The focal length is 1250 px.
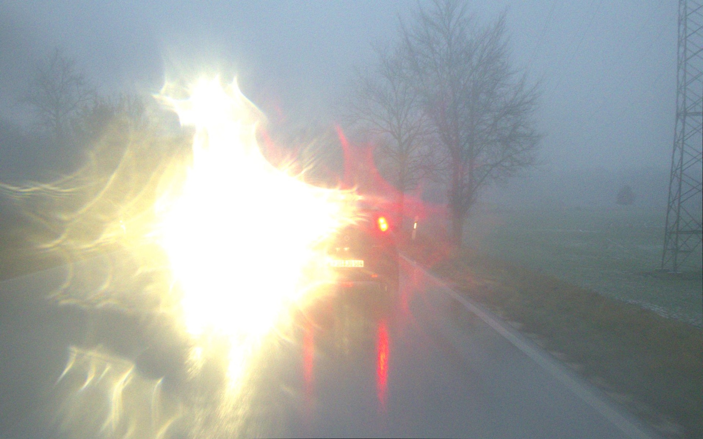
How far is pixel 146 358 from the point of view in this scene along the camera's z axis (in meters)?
11.9

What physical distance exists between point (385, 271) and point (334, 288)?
0.80 meters

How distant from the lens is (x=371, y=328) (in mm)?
18664

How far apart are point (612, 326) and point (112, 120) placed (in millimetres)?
61777

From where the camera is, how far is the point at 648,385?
1023 cm

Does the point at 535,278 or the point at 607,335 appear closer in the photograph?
the point at 607,335

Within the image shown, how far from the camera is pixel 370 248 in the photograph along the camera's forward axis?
61.3 feet

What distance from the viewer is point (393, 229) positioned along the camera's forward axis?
18912 mm

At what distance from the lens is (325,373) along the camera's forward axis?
18.5 metres

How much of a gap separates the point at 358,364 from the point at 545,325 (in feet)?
13.9

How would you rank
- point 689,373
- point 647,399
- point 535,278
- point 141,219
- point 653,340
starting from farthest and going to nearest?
1. point 141,219
2. point 535,278
3. point 653,340
4. point 689,373
5. point 647,399

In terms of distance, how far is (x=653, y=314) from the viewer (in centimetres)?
1515

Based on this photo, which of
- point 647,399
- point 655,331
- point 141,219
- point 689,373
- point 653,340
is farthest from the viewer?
point 141,219

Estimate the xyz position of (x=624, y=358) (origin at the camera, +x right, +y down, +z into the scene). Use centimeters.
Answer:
(258, 133, 1175)

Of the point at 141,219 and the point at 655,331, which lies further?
the point at 141,219

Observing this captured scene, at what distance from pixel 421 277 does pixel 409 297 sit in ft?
1.10

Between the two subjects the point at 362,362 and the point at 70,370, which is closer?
the point at 70,370

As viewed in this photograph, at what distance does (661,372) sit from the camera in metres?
10.3

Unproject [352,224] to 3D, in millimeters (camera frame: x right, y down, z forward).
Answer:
(52, 145, 18795)

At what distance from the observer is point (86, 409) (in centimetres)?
907

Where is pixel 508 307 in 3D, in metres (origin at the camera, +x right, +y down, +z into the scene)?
(2.24, 1.30, 17.71)

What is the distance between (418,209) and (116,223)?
9.82 metres

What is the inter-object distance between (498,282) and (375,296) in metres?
3.84
